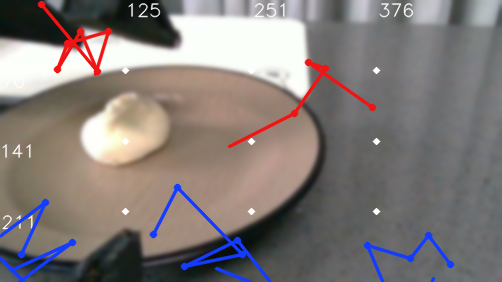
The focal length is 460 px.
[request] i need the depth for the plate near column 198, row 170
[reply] 30.1cm
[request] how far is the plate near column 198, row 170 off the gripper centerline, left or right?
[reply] left by 6.2cm
